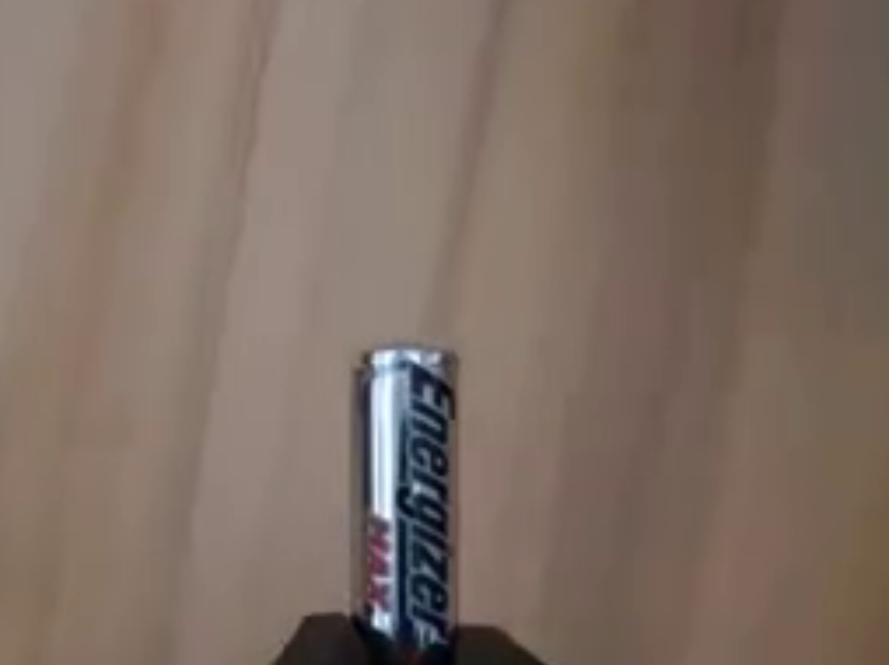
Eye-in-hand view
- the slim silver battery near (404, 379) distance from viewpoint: 0.10 metres.
